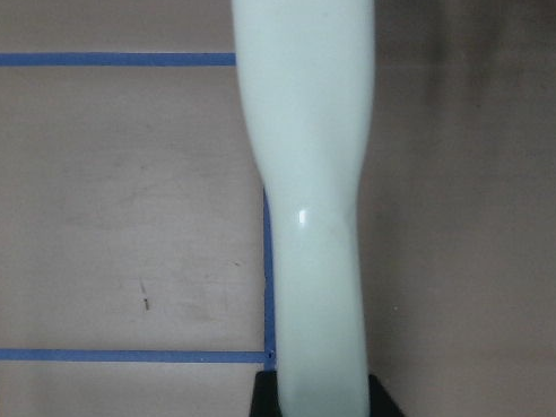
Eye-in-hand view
Question: What distance is there between the surface at (x=384, y=44) and the surface at (x=289, y=46)?
Answer: 294 mm

Question: Please identify which of the surface at (x=170, y=165) and the surface at (x=349, y=387) is nearest the camera.
Answer: the surface at (x=349, y=387)

Question: In this image, which is closer: the surface at (x=289, y=46) or the surface at (x=384, y=44)?
Answer: the surface at (x=289, y=46)

Question: From the camera, how far is the surface at (x=58, y=378)?
Answer: 443 mm

Question: Estimate the real-world distance between the surface at (x=170, y=165) and the surface at (x=69, y=232).
Answer: 100 mm

Question: Straight-line distance, the surface at (x=58, y=378) to the surface at (x=349, y=387)?
Answer: 385 mm

Question: So how far away from us is the surface at (x=434, y=313) in this picture?
Answer: 425 mm

Question: What distance separates the surface at (x=69, y=232) from the camera?
Answer: 429 mm

